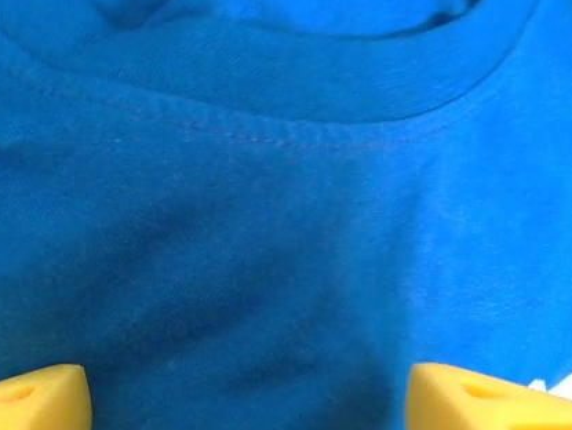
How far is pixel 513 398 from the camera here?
0.260ft

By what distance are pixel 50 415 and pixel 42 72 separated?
0.059 m

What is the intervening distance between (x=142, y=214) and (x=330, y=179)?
3.7 cm

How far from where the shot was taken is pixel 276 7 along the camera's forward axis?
0.111m

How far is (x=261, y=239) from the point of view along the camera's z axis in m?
0.105

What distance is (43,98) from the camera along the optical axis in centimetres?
9.4

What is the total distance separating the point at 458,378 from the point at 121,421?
2.27 inches

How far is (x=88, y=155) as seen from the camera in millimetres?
94

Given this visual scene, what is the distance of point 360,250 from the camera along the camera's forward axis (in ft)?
0.370

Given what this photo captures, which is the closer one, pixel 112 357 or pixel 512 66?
pixel 112 357

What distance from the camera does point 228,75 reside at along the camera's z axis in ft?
0.339

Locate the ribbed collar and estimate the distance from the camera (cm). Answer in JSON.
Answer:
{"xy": [361, 84], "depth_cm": 11.5}

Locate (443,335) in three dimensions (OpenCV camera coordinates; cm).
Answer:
(3.4, 2.6, 12.3)

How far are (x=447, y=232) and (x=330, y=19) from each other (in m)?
0.054

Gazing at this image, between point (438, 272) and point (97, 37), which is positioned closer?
point (97, 37)

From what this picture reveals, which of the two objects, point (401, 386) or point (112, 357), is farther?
point (401, 386)

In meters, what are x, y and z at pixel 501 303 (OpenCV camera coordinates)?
(0.051, 0.021, 0.134)

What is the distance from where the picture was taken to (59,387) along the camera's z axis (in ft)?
0.261
